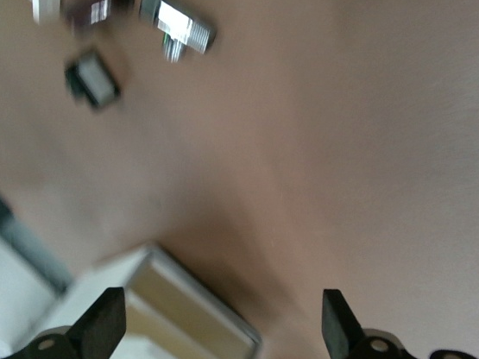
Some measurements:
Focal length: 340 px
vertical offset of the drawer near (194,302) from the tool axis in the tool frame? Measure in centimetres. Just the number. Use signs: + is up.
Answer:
-17.9
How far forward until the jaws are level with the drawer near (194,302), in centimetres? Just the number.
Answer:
38.8
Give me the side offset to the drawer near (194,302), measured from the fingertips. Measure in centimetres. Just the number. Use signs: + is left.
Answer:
+7.5
